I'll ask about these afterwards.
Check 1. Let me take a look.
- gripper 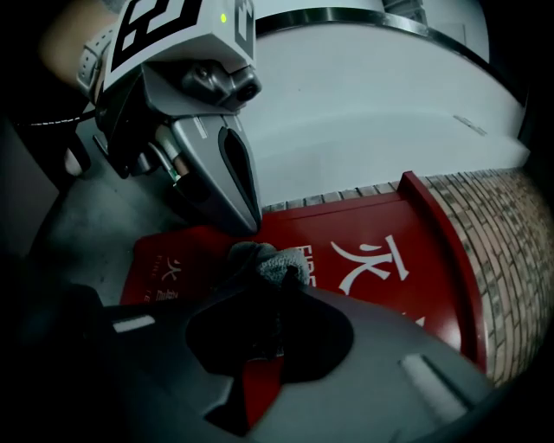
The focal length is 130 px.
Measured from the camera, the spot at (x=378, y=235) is 4.1 inches away.
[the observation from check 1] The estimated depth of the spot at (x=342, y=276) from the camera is 3.8 inches.
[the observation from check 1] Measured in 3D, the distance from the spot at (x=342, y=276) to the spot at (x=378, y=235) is 2.1 inches.
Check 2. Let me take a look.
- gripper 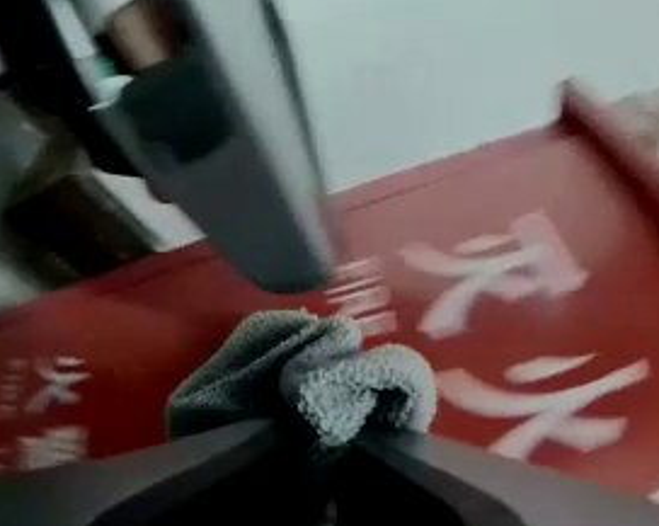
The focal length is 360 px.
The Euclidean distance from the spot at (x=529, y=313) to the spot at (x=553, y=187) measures 2.7 inches.
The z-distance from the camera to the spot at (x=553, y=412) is 4.4 inches.
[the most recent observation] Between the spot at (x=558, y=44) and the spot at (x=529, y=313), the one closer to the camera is the spot at (x=529, y=313).
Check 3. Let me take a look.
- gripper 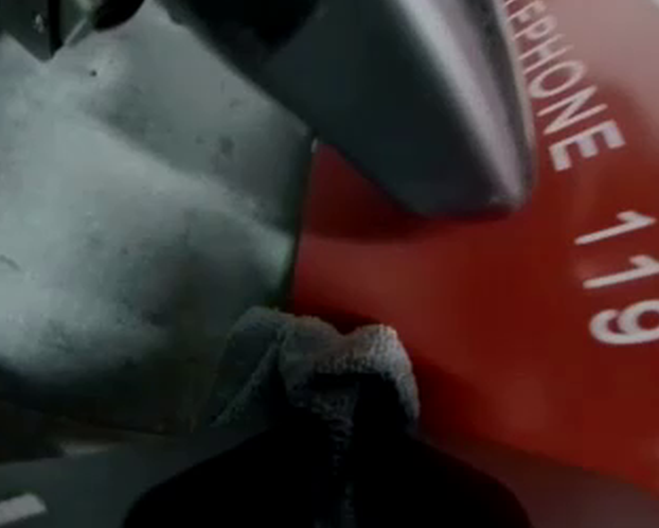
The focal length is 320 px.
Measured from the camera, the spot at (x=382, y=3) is 1.2 inches away.
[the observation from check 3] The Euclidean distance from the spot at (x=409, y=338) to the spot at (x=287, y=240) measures 5.0 inches.
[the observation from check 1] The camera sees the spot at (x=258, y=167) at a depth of 13.9 inches.
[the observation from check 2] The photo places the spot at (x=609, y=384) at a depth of 4.4 inches.
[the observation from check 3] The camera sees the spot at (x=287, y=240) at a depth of 8.6 inches.
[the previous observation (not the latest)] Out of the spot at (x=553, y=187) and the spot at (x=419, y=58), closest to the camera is the spot at (x=553, y=187).
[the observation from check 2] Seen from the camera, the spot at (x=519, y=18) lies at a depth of 13.7 inches.
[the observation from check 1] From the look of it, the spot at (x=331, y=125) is 10.8 inches from the camera.
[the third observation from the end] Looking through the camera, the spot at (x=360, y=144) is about 11.5 inches away.
